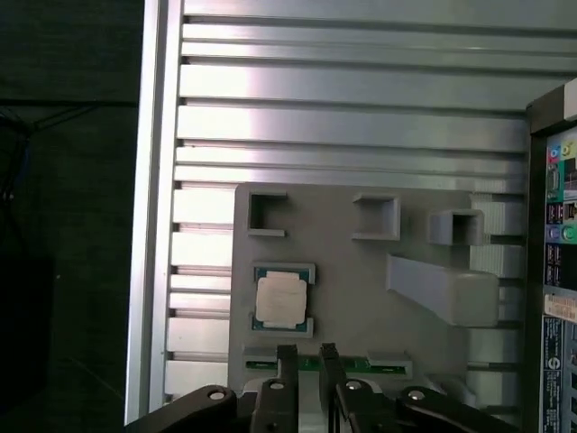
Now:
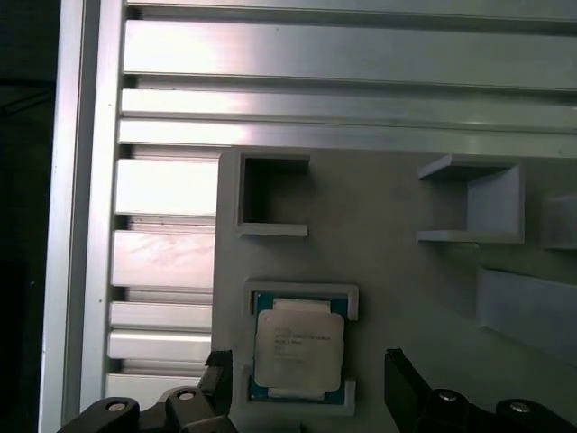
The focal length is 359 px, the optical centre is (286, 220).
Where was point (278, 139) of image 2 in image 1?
[270, 178]
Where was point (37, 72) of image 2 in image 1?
[62, 90]
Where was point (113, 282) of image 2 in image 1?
[171, 263]
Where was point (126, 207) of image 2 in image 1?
[179, 218]
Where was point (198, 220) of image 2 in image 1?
[221, 226]
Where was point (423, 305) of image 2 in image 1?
[354, 276]
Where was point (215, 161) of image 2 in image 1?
[232, 190]
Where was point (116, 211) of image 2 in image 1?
[173, 221]
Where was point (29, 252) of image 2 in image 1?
[55, 249]
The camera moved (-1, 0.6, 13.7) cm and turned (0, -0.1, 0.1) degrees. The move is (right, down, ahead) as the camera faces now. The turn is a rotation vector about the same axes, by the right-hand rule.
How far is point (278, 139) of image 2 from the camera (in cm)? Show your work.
Match in image 1: (270, 178)
Lens distortion: small
Without the rotation = (270, 178) rotated by (0, 0.1, -0.1) degrees = (271, 178)
Parallax in y = 178 - 139 = 39 px
Pixels from centre = 178 - 220 = -42 px
Depth = (focal length · move down - pixels from centre · move ahead) / parallax = (359 · 0.6 - (-42) · 13.7) / 39 = (215.4 - (-575.4)) / 39 = 790.8 / 39 = 20.3 cm
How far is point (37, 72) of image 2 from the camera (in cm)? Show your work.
Match in image 1: (62, 90)
Lens distortion: small
Without the rotation = (62, 90) rotated by (0, 0.1, -0.1) degrees = (63, 91)
Parallax in x = 63 - 37 = 26 px
Pixels from centre = 63 - 286 = -223 px
Depth = (focal length · move right - pixels from centre · move ahead) / parallax = (359 · (-1) - (-223) · 13.7) / 26 = (-359 - (-3055.1)) / 26 = 2696.1 / 26 = 103.7 cm
